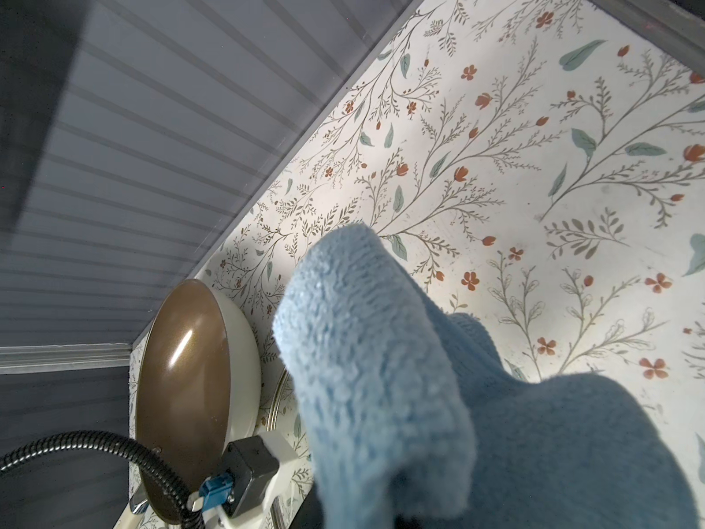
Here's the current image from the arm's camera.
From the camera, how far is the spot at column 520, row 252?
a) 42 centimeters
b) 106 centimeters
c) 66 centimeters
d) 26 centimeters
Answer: d
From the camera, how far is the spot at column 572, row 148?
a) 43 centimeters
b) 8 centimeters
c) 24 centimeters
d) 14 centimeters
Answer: c
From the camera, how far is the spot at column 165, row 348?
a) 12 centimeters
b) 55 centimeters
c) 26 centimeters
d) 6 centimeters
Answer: b
